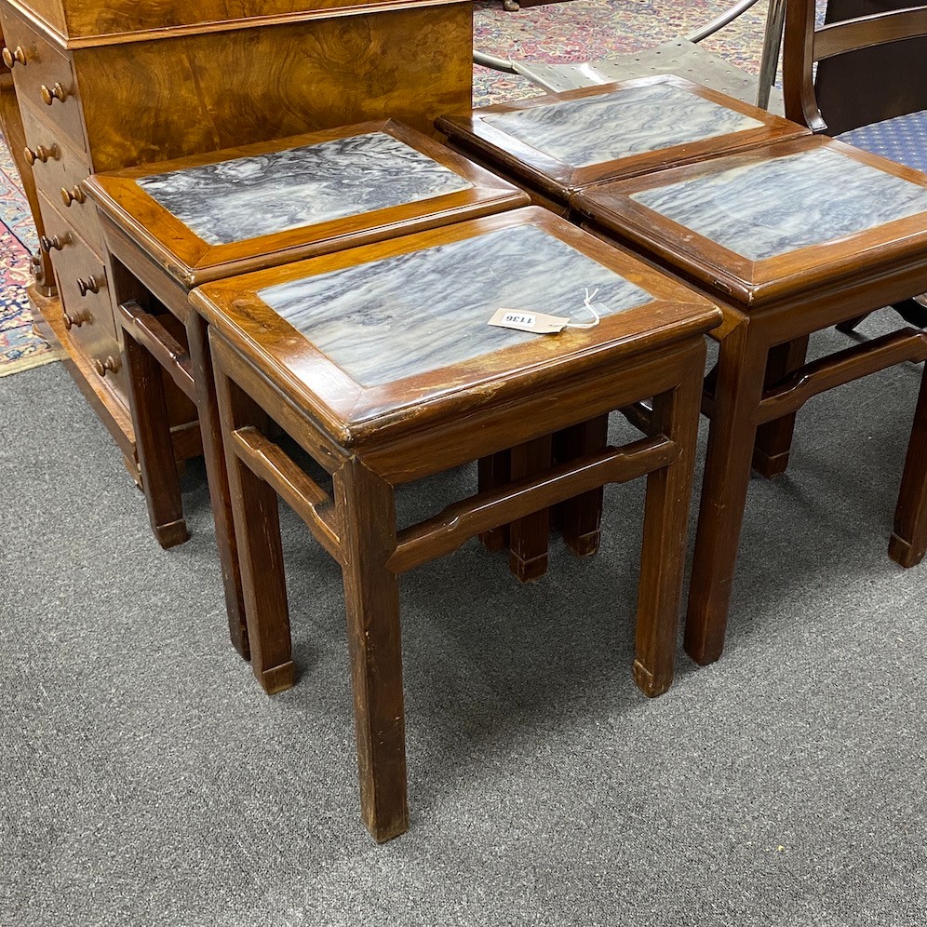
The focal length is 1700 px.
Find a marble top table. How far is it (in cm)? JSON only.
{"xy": [440, 415], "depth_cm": 150.2}
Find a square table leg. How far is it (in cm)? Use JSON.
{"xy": [374, 644], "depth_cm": 159.9}
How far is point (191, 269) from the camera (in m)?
1.673
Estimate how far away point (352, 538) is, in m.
1.535
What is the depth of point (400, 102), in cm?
209.3
